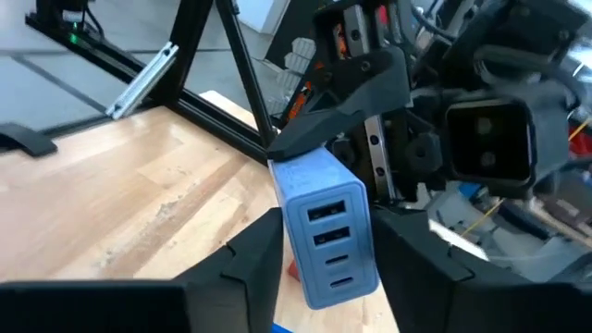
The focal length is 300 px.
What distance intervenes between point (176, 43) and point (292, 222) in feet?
1.530

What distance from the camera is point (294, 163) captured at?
124 mm

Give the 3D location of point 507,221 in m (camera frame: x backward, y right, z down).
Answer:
(-2.544, 1.811, 0.459)

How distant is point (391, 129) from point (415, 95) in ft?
0.088

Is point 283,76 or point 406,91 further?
point 283,76

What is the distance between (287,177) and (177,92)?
1.518 feet

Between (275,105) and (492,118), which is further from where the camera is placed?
(275,105)

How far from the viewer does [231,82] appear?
3019 mm

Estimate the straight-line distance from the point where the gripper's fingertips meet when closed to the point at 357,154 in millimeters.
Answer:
84

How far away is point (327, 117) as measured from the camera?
0.138 metres

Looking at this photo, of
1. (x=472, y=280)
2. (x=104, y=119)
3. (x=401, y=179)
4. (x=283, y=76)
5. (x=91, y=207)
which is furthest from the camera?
(x=283, y=76)

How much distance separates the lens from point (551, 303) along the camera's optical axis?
3.8 cm

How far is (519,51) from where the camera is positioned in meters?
0.181

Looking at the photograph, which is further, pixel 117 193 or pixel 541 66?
pixel 117 193

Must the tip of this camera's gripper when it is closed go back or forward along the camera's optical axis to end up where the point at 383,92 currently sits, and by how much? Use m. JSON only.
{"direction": "forward", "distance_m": 0.045}

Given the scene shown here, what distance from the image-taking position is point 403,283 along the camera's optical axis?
7.9cm

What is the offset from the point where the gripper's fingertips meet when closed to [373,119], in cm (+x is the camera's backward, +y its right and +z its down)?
(-6.6, 3.4, -4.7)

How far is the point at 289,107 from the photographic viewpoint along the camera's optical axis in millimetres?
2519

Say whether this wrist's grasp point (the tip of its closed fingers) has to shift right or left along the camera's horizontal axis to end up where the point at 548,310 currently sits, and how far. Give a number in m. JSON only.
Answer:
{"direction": "right", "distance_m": 0.022}

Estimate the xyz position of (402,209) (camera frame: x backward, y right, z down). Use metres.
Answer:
(-0.174, 0.062, 0.024)

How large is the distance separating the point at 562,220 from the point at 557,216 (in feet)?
0.155

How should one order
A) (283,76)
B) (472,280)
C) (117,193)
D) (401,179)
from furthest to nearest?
(283,76), (117,193), (401,179), (472,280)

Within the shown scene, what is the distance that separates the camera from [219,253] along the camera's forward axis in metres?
0.069

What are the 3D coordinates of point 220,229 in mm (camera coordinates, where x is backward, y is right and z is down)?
(-344, -88, 71)

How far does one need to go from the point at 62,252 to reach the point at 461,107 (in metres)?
0.313

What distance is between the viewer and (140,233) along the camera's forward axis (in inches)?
11.39

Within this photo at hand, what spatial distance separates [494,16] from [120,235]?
34.4 cm
